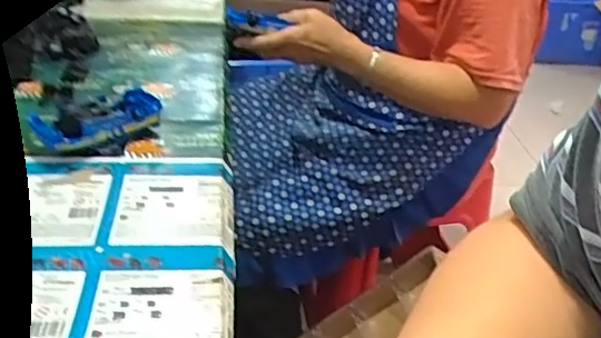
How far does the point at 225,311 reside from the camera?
0.510m

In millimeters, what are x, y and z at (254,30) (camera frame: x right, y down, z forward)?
(-73, -218, 1010)

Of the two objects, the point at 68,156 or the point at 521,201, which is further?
the point at 68,156

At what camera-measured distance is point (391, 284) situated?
3.304ft

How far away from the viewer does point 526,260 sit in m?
0.341

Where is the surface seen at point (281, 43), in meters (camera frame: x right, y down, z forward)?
(-0.031, -0.200, 1.029)

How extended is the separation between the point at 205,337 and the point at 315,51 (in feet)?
2.074

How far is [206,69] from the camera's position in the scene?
3.337 feet

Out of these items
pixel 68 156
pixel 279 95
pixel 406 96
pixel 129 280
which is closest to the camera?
pixel 129 280

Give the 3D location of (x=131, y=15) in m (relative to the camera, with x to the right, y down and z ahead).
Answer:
(-0.354, -0.324, 1.350)

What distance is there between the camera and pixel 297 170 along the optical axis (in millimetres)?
1110

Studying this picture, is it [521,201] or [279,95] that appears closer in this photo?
[521,201]

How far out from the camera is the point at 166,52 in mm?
1091

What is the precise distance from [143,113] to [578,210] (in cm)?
59.4

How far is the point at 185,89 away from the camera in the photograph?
3.049ft

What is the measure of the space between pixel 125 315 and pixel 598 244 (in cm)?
34.9

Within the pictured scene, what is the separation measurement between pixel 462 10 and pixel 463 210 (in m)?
0.440

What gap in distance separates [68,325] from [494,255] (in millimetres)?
320

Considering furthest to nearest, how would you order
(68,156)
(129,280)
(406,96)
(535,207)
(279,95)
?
(279,95) > (406,96) > (68,156) > (129,280) > (535,207)

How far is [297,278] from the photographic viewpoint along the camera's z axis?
1131 mm

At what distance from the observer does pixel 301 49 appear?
102.7 centimetres

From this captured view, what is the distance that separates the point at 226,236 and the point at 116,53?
0.579 metres

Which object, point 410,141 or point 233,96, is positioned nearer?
point 410,141
